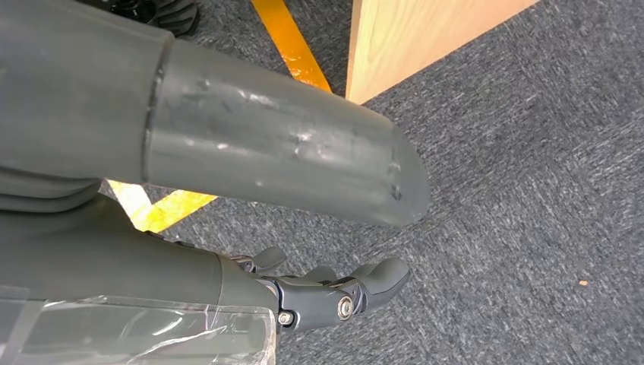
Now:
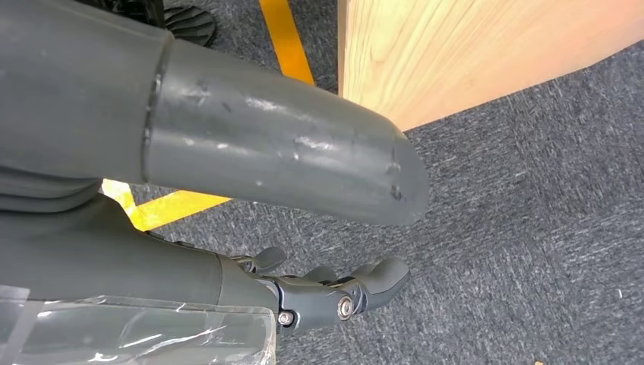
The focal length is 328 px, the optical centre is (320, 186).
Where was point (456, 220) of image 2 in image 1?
[475, 156]
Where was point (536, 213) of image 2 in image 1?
[554, 134]
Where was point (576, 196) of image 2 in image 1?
[591, 109]
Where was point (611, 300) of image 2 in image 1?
[642, 206]
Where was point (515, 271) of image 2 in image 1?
[543, 195]
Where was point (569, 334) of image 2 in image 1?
[608, 248]
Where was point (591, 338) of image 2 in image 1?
[630, 247]
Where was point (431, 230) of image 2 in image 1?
[453, 171]
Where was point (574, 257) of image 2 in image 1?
[599, 171]
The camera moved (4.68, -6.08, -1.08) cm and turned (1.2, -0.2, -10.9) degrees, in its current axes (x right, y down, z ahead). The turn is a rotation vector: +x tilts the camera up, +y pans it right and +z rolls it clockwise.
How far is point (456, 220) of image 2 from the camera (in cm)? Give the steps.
In image 1: (475, 156)
Lens distortion: small
Without the rotation = (475, 156) rotated by (-1.2, 0.2, 10.9) degrees = (479, 193)
Shift in y = 193 − 220 = -27 px
Pixels from centre = 193 − 186 = 7 px
Depth = (focal length × move down − pixels from centre × move ahead) ÷ shift = (328 × (-6.08) − 7 × (-1.08)) ÷ (-27) = (-1994.24 − (-7.56)) ÷ (-27) = -1986.68 ÷ (-27) = 73.6 cm
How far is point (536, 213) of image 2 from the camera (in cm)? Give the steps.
In image 1: (554, 134)
Lens distortion: small
Without the rotation = (554, 134) rotated by (-1.2, 0.2, 10.9) degrees = (560, 186)
Shift in y = 186 − 213 = -27 px
Pixels from centre = 186 − 186 = 0 px
Depth = (focal length × move down − pixels from centre × move ahead) ÷ shift = (328 × (-6.08) − 0 × (-1.08)) ÷ (-27) = (-1994.24 − 0) ÷ (-27) = -1994.24 ÷ (-27) = 73.9 cm
